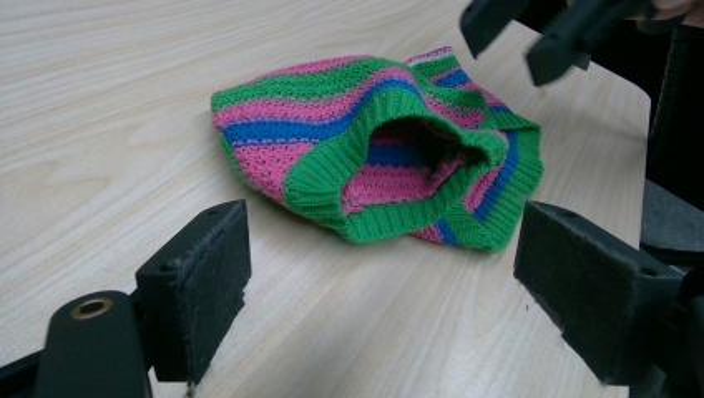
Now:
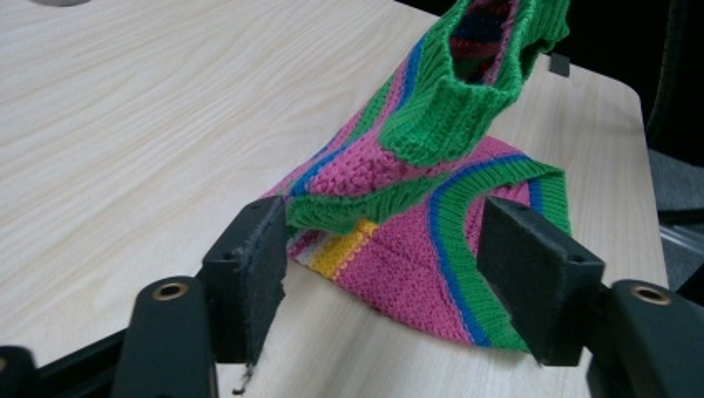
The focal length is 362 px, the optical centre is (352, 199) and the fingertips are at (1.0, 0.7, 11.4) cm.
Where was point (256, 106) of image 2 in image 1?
[291, 31]
